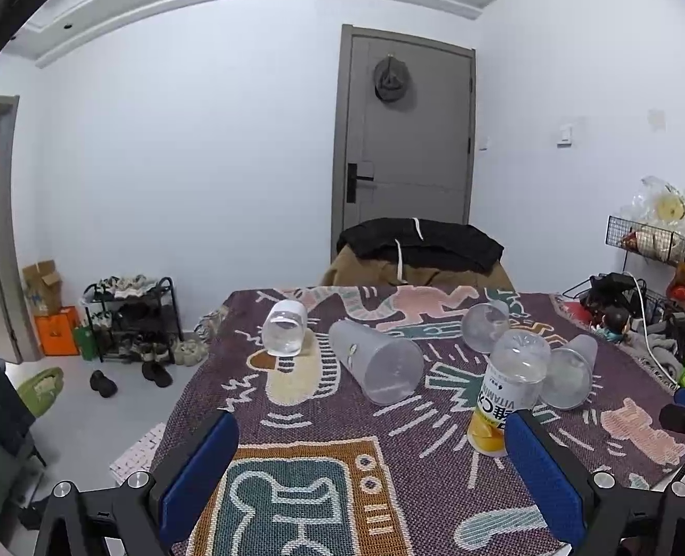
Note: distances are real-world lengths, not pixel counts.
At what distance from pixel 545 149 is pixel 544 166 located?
85mm

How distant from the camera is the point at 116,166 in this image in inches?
61.02

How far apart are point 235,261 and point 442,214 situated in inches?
50.93

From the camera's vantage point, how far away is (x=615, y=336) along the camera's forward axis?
480 millimetres

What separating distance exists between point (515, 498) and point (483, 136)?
195.1 cm

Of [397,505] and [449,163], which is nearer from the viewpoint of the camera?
[397,505]

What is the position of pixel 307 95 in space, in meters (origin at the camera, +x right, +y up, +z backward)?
(-0.220, 1.062, -1.623)

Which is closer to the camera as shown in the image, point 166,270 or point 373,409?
point 373,409

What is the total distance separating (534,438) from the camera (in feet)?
0.249

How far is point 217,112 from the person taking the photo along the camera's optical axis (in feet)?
5.181

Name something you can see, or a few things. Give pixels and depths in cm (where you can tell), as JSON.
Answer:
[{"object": "large cup", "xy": [375, 360], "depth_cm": 34.1}, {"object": "small clear cup", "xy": [283, 330]}, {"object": "dark jacket", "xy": [419, 249], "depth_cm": 90.9}, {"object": "bottle", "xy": [511, 390], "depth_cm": 24.2}]

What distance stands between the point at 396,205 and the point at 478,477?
1.747 metres

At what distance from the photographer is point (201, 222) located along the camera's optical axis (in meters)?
1.744

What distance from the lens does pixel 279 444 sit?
294 mm

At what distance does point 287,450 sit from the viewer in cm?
28.6

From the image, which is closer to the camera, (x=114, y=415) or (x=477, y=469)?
(x=477, y=469)

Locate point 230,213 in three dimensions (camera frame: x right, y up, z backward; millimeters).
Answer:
(-652, 384, -1760)

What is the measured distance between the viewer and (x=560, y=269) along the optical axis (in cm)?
111.5
